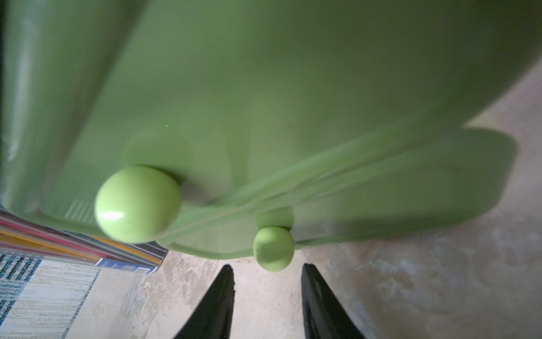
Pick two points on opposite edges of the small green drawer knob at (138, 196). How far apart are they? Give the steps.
True span: about 2.1 cm
Opposite edges: (138, 166), (138, 242)
Span in pixels = 242 - 166 = 76 px
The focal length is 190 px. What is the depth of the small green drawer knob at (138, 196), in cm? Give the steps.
Distance = focal length * true span / span in pixels = 190 * 2.1 / 76 = 5.2 cm
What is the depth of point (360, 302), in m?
0.11
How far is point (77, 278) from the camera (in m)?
0.47
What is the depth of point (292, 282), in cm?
14.2
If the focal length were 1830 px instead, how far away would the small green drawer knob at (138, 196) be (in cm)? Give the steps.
Distance = focal length * true span / span in pixels = 1830 * 2.1 / 76 = 50.6 cm
